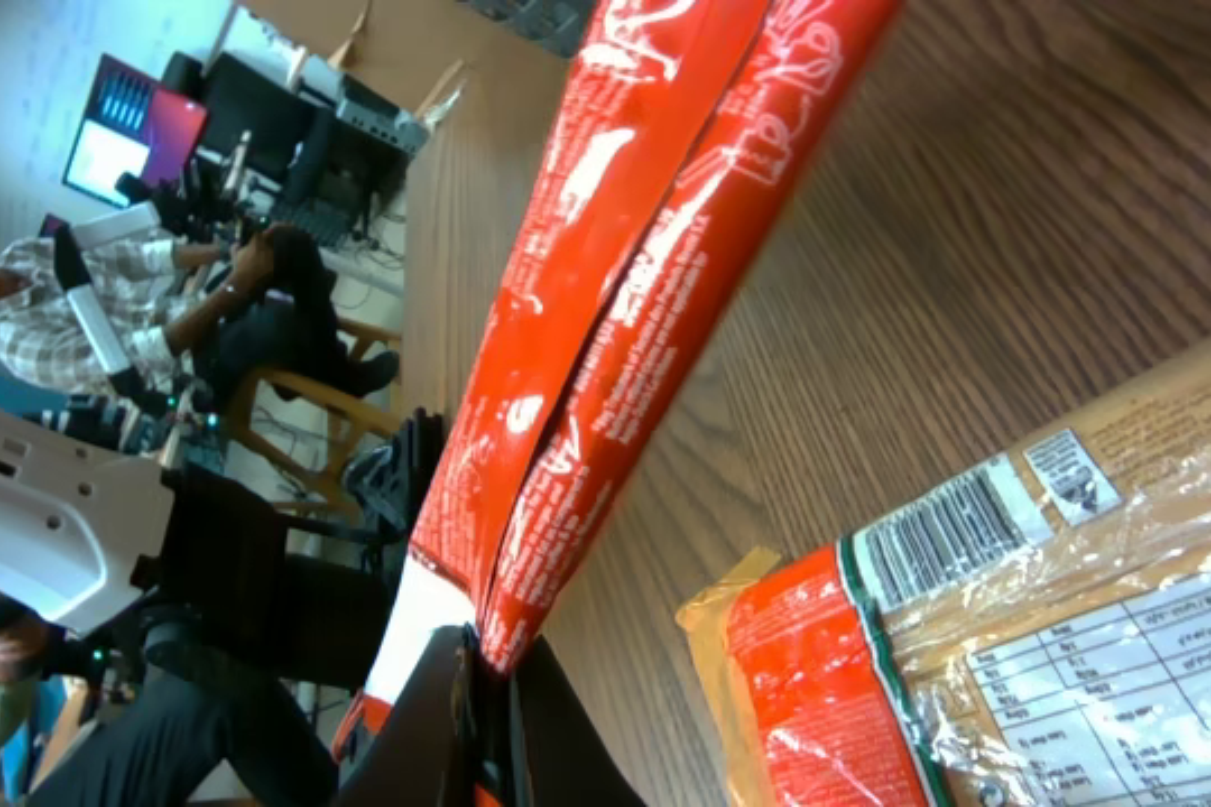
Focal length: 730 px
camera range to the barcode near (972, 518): 6.8in
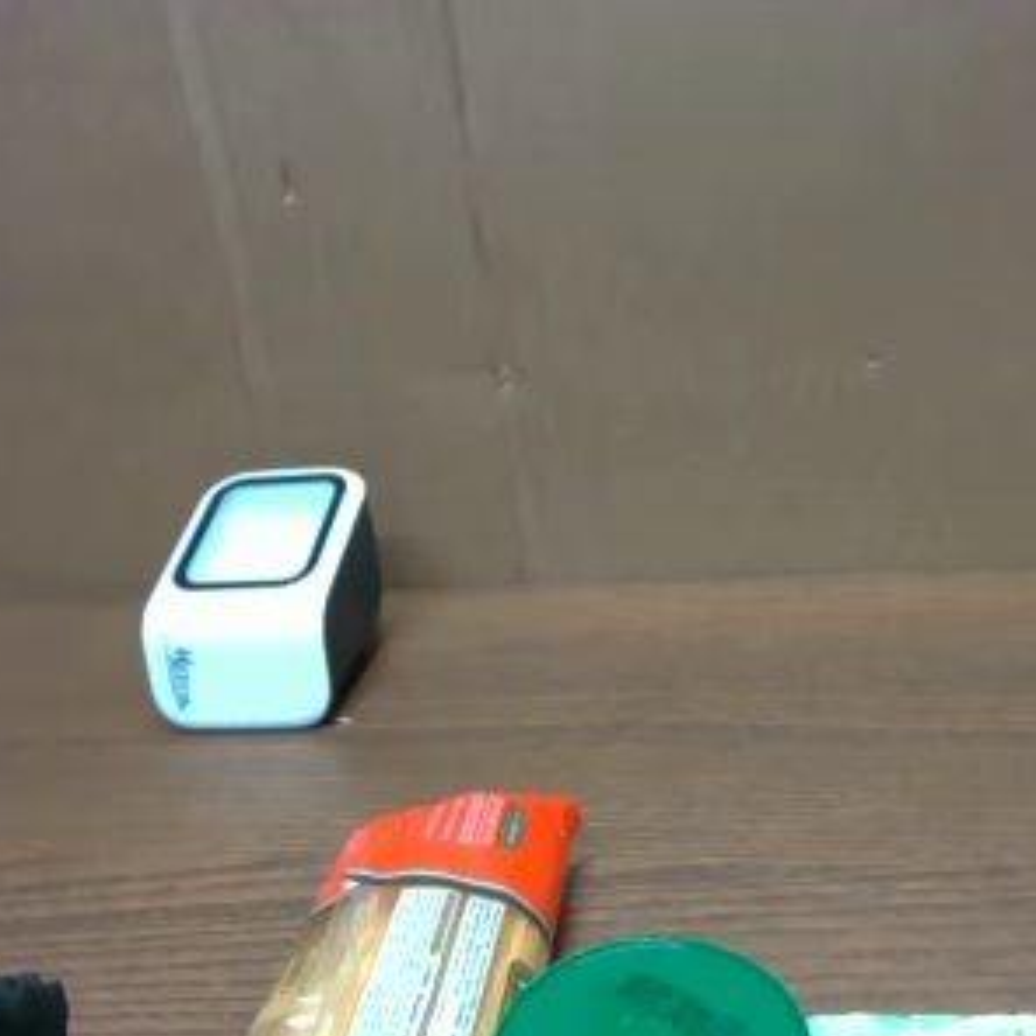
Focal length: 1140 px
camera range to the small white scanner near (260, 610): 20.0in
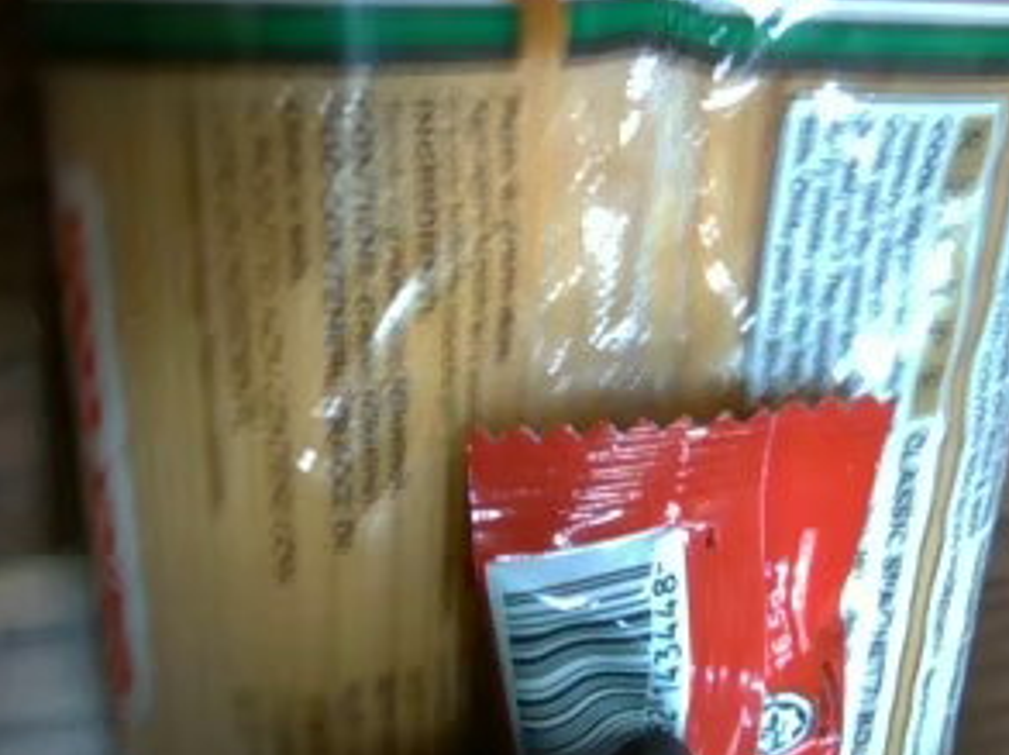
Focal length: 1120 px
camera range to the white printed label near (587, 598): 3.2in
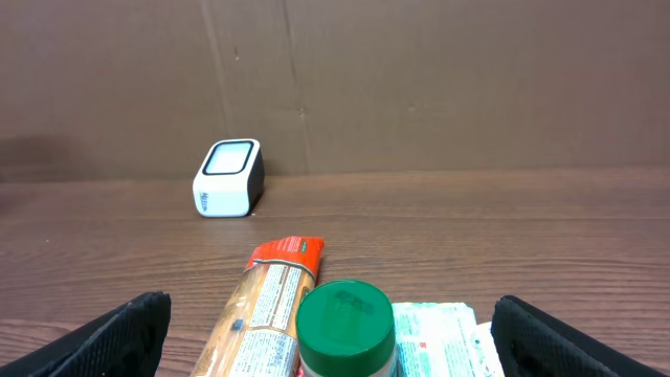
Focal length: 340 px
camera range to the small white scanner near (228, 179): 20.1in
